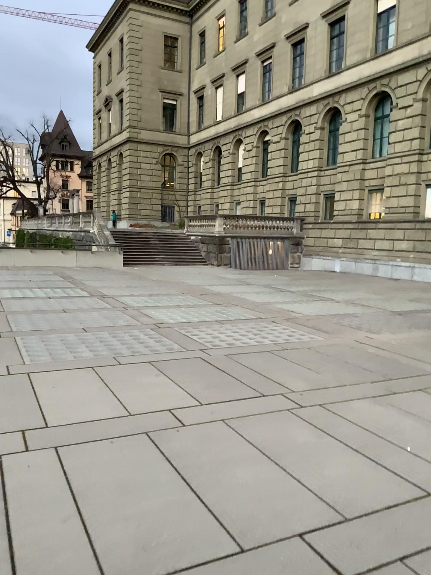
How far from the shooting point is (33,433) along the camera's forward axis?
392 cm

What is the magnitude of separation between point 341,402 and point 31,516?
10.7 feet

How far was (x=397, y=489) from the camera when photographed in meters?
3.32

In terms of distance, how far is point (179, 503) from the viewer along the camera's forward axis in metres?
3.02

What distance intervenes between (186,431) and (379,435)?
5.58ft

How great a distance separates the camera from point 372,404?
4.96 m

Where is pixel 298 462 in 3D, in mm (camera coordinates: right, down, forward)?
(642, 1388, 3645)

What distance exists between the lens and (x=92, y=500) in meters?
3.00

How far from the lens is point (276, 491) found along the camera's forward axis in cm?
321

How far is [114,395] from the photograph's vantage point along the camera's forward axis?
480cm

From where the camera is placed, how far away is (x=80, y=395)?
472 centimetres

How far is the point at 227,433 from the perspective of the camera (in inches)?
162

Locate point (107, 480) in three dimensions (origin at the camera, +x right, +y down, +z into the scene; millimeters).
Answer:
(-730, 1362, 3256)

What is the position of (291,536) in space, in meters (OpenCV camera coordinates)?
(0.44, 1.46, 2.73)
